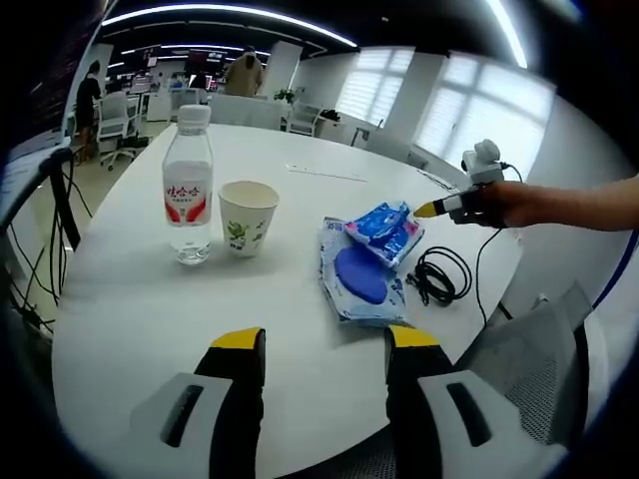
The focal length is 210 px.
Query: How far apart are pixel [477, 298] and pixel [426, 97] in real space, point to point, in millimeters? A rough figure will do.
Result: 3219 millimetres
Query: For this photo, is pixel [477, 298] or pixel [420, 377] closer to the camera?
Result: pixel [420, 377]
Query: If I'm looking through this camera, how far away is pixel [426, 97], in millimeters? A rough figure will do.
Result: 2355 millimetres
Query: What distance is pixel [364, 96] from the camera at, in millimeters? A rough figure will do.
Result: 3476 millimetres
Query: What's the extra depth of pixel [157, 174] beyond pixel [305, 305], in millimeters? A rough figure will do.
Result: 106 millimetres
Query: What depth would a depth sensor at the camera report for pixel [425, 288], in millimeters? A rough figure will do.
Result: 313 millimetres
